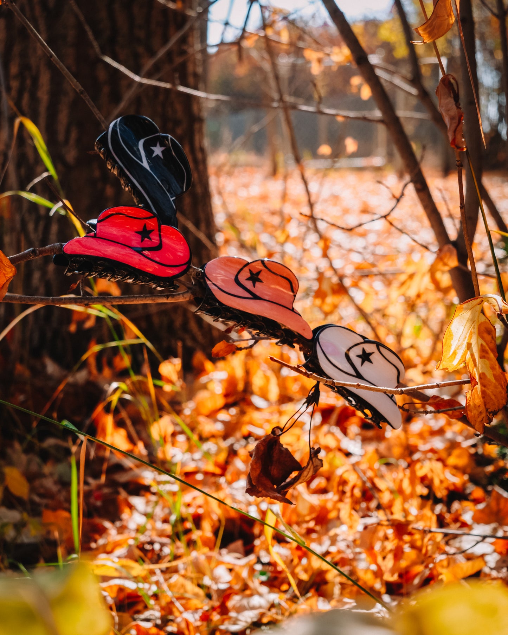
(1) Please report the distance between the lens and the dry vine stem located at x=369, y=388. Use centimeters. Reply in plain English.
Solution: Relative to the camera, the dry vine stem located at x=369, y=388 sits at a depth of 50.2 centimeters.
(2) The red cowboy hat claw clip located at x=128, y=249 — depth (centimeters)? Reply in plain English.
Solution: From the lens, the red cowboy hat claw clip located at x=128, y=249 is about 49.1 centimeters away.
(3) does the spot at x=172, y=287 sit further than 30 centimeters away from the lens
Answer yes or no.
Solution: yes
(4) Camera distance of the spot at x=136, y=157 (centimeters)? Reply in plain English.
Solution: The camera is separated from the spot at x=136, y=157 by 54.6 centimeters.
(5) Guess how far the spot at x=485, y=388 is from the lens. Use centimeters. Reply in plain English.
Solution: The camera sees the spot at x=485, y=388 at a depth of 48.1 centimeters.
(6) Compute the depth of the spot at x=470, y=309 in camera coordinates. Use centimeters. Reply in plain English.
Solution: Measured from the camera, the spot at x=470, y=309 is 48.9 centimeters away.
(7) I'm wondering how far the red cowboy hat claw clip located at x=128, y=249 is from the spot at x=172, y=287. Use centimeters. Reply in plain English.
Solution: Taking depth into account, the spot at x=172, y=287 and the red cowboy hat claw clip located at x=128, y=249 are 4.7 centimeters apart.
